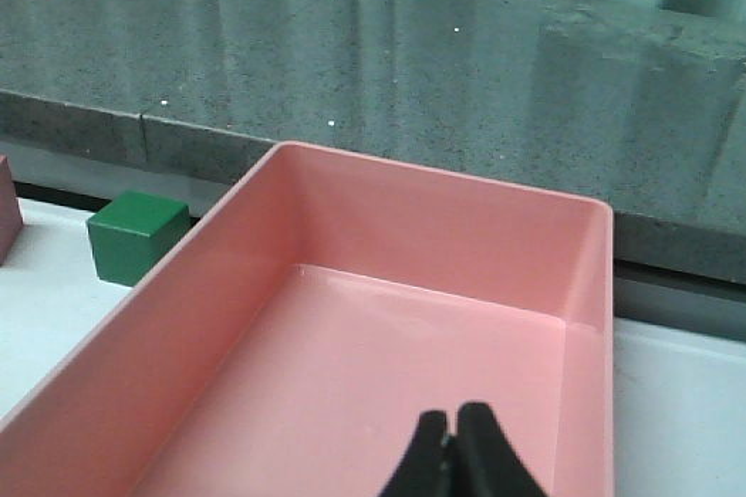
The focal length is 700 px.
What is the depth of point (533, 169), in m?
0.54
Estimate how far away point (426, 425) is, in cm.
10.6
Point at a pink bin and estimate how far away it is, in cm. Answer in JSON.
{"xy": [216, 435], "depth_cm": 40.2}
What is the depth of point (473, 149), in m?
0.55
